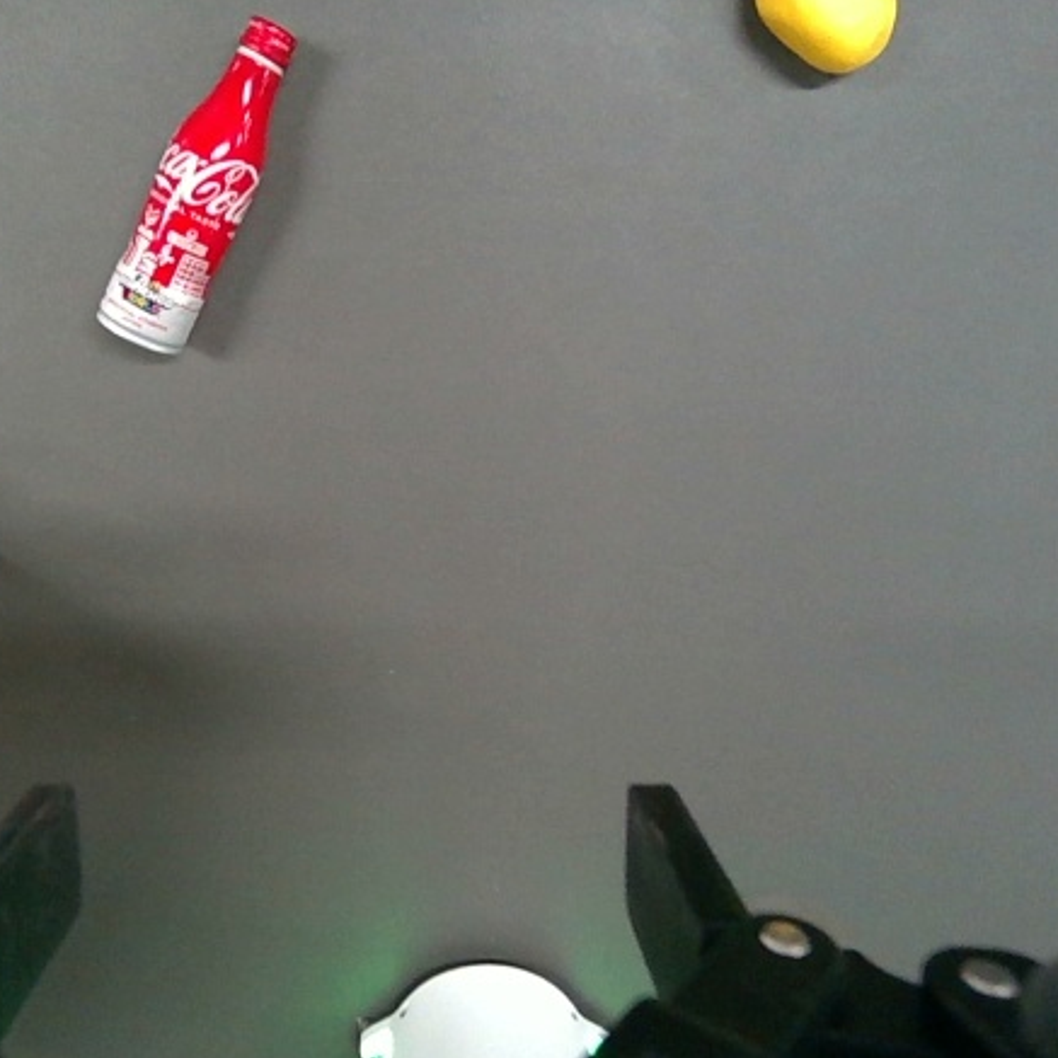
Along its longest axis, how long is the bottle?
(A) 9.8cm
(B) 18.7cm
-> B
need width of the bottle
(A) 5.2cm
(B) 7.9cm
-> A
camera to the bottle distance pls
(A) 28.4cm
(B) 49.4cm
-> B
